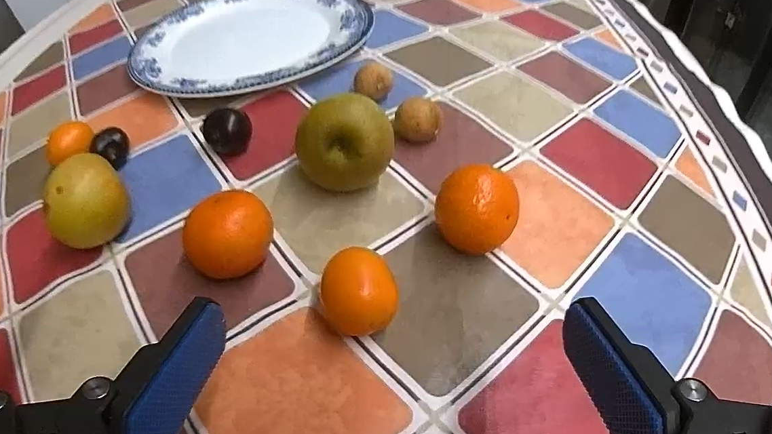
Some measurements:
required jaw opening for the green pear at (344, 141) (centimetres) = 4.9
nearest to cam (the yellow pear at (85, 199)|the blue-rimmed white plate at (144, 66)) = yellow pear
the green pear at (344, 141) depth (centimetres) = 19.2
